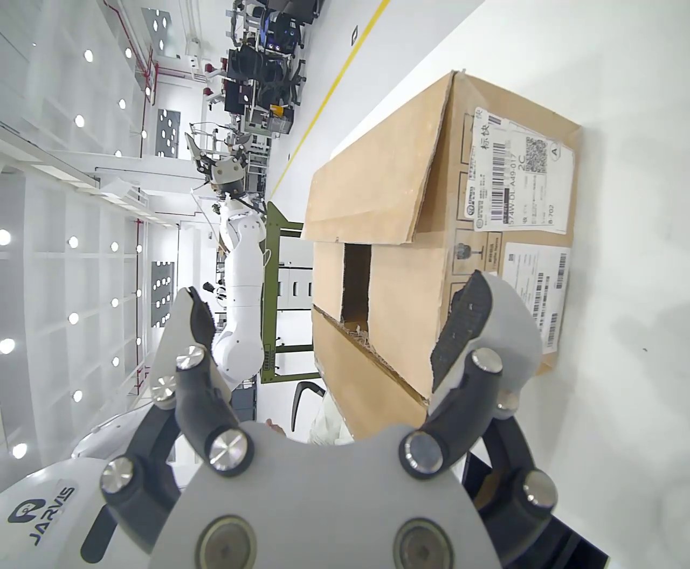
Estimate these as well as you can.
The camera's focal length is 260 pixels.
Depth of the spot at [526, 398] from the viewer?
About 26.3 cm

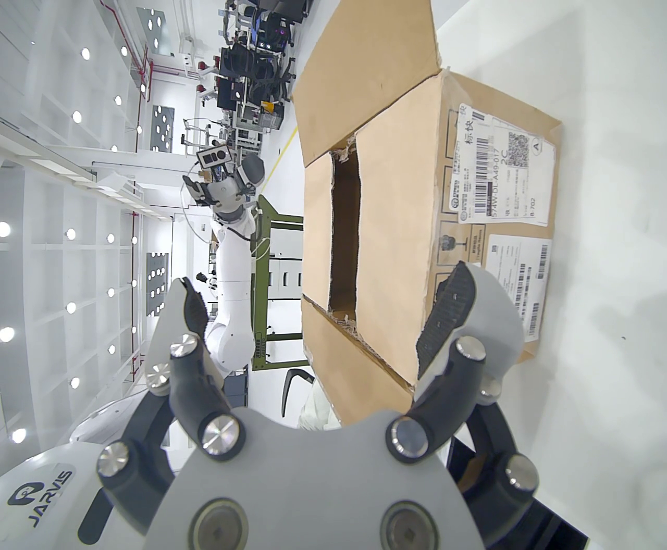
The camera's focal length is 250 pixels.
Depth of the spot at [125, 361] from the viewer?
About 622.2 cm

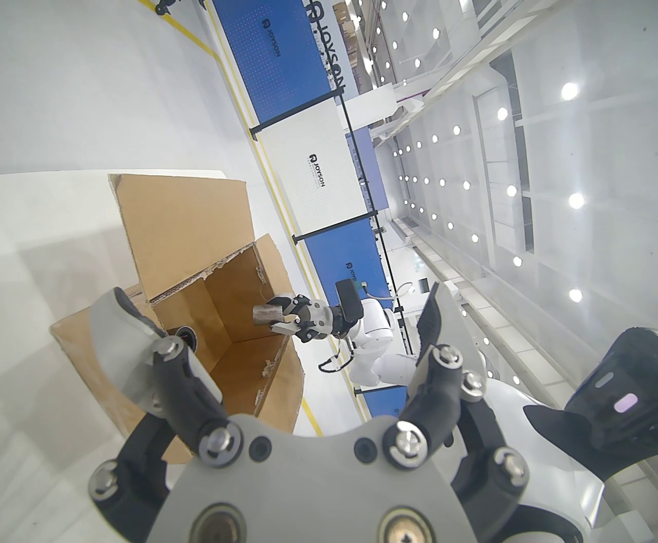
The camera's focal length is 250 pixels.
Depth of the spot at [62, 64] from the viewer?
About 91.6 cm

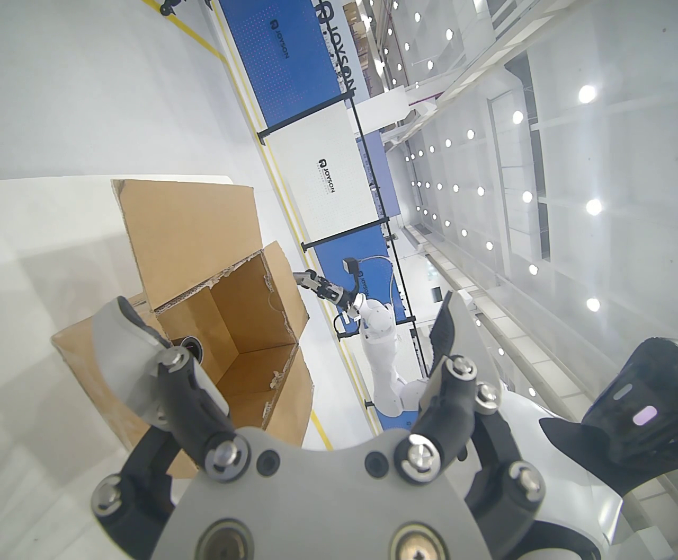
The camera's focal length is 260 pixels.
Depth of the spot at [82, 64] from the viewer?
About 100.0 cm

